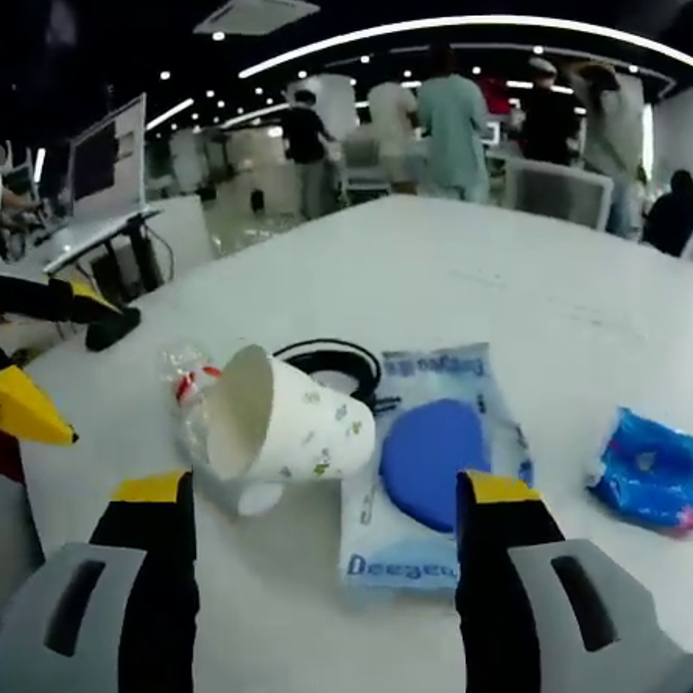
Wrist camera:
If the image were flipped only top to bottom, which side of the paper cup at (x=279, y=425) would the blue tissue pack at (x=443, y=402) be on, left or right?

right

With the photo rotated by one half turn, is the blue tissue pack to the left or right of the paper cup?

left

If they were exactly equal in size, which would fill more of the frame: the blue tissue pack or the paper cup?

the paper cup

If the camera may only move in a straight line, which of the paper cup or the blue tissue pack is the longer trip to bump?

the blue tissue pack

